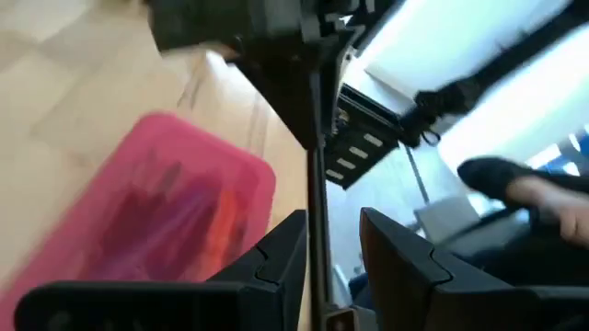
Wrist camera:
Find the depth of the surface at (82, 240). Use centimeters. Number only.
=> 22.9
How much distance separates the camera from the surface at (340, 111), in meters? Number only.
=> 0.609
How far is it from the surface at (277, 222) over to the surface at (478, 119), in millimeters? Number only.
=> 3265
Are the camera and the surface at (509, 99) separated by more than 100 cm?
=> yes
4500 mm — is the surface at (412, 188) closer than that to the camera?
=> yes
